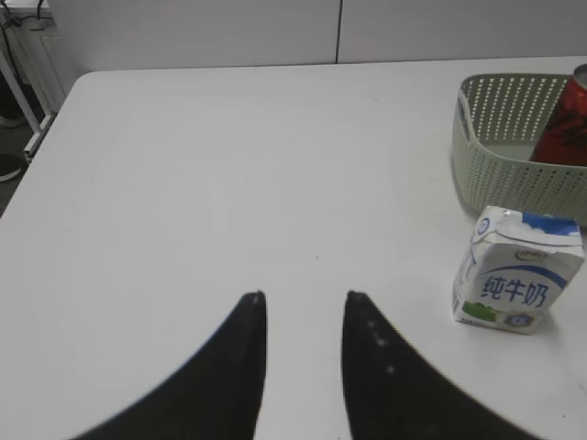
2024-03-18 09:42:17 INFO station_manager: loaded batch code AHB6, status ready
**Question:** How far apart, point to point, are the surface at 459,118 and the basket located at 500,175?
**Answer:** 3.2 inches

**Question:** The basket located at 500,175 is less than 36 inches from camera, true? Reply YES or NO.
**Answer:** YES

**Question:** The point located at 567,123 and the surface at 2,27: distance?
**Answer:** 36.0 inches

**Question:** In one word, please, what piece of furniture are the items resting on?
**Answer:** Table

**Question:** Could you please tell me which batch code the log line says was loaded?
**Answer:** Batch code AHB6

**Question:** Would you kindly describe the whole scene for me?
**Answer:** A mostly empty white table fills the view, with a pale basket holding a red object at the right and a small white and blue milk carton in front of it. Two dark, blurry gripper fingers reach in from the bottom edge.

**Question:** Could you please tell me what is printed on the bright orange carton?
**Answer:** The carton is actually white and blue rather than orange, and it has the Chinese characters 纯牛奶 printed on it.

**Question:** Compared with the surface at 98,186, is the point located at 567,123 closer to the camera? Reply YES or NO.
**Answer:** YES

